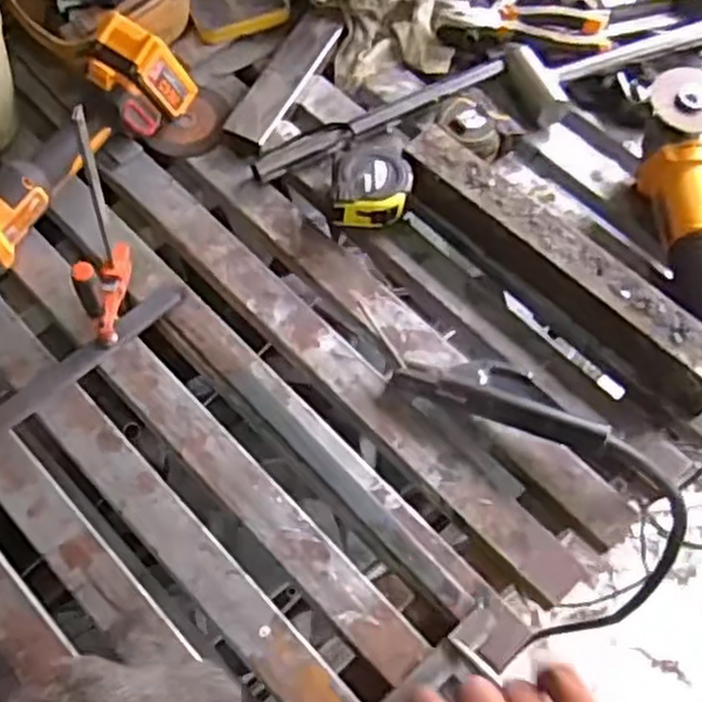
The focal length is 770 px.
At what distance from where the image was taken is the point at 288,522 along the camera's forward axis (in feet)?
2.267

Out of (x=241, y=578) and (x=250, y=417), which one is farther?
(x=250, y=417)

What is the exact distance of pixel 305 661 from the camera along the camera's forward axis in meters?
0.631

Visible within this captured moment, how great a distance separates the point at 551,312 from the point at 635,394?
0.118 metres

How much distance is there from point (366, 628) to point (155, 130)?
570 mm

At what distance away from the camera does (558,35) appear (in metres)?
0.970

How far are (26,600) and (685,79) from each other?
0.816 metres

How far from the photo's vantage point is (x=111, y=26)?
0.784m

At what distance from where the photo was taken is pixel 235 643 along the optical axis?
2.047 feet

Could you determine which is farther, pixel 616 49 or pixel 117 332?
pixel 616 49

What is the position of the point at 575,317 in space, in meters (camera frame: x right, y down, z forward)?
(0.222, -0.030, 0.816)

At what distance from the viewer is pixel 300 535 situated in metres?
0.681

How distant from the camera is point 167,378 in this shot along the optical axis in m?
0.741

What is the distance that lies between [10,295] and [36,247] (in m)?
0.066

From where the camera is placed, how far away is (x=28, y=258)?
0.768 meters

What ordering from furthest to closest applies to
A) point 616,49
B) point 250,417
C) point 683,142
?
point 616,49, point 683,142, point 250,417

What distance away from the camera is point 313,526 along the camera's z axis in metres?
0.684

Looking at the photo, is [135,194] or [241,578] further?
[135,194]

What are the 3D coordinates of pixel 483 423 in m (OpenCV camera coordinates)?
(0.121, 0.072, 0.746)

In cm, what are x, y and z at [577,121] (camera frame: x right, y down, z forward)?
(25.3, -25.9, 94.8)

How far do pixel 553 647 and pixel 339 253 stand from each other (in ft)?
3.457

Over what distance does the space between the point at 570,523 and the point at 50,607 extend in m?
0.470

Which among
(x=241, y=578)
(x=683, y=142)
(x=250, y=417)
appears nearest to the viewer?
(x=241, y=578)
